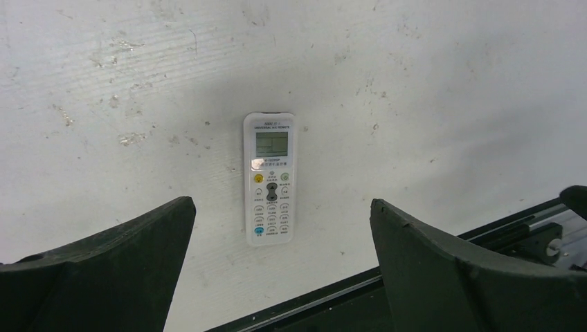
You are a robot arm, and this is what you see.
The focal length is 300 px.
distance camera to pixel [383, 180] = 341 millimeters
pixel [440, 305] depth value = 79 millimeters
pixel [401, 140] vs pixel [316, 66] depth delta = 49 millimeters
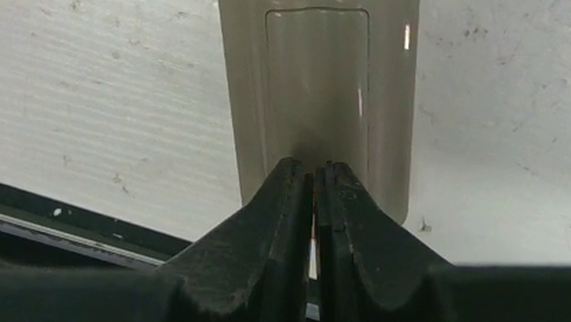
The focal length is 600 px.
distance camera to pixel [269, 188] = 119 millimeters
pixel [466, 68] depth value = 163 millimeters
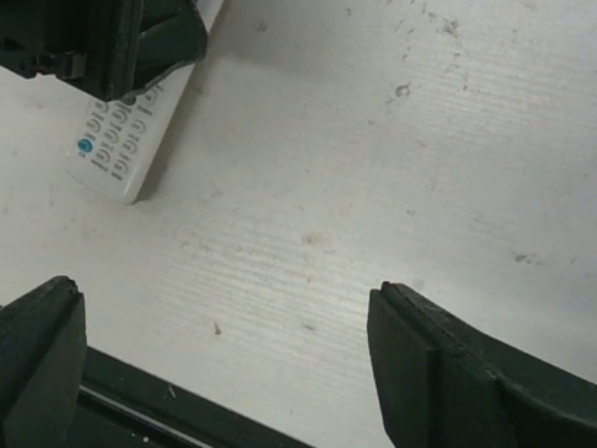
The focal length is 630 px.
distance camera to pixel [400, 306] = 127 millimeters
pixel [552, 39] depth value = 270 millimeters
